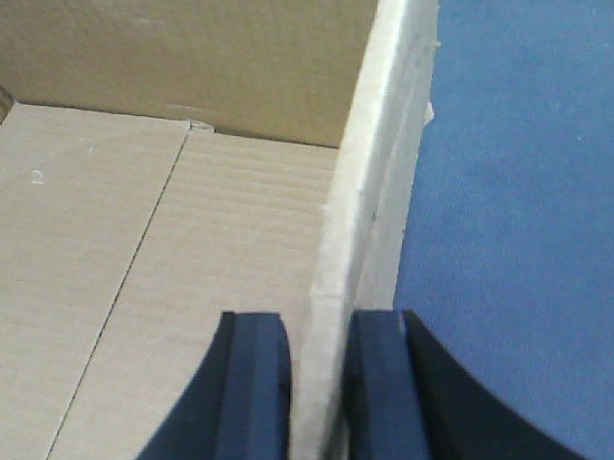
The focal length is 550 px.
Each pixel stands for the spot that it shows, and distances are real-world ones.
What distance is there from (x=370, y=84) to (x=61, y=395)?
0.254 m

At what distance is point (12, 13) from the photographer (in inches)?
11.99

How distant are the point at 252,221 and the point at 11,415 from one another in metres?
0.159

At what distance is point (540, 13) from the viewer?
68.4cm

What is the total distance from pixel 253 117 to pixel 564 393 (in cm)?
30.4

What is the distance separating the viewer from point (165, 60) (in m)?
0.306

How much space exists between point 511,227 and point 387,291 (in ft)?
0.984

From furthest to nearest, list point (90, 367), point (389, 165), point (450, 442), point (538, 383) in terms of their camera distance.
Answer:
1. point (538, 383)
2. point (90, 367)
3. point (389, 165)
4. point (450, 442)

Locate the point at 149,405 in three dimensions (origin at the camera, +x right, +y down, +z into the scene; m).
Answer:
(-0.079, 0.088, 0.283)

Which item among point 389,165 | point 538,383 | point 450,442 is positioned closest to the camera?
point 450,442

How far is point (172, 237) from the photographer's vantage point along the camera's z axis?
1.075 ft

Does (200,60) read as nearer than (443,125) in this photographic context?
Yes

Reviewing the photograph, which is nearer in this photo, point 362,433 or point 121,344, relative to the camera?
point 362,433

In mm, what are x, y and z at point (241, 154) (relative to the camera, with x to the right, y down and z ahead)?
(-42, -48, 348)

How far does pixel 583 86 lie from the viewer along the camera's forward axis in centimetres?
60.4

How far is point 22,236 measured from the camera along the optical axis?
345 millimetres

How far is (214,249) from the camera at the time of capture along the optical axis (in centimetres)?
31.9

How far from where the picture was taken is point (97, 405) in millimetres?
287

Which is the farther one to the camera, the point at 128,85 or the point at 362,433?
the point at 128,85

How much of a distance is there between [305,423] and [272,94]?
242 mm

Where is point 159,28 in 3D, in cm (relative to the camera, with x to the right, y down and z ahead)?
(-7.7, -10.5, 28.4)

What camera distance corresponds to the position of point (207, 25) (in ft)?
0.892

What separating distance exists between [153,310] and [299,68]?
153 mm
